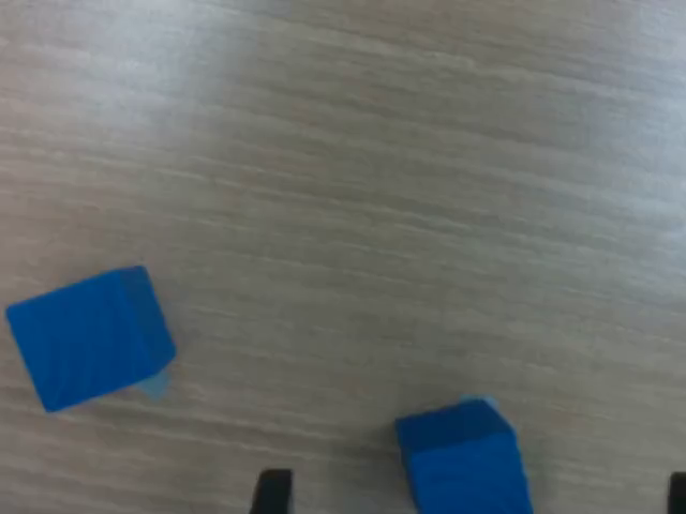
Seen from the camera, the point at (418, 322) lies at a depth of seven inches.
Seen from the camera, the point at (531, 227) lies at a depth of seven inches.
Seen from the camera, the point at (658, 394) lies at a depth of seven inches.
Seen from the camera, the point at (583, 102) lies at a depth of seven inches.
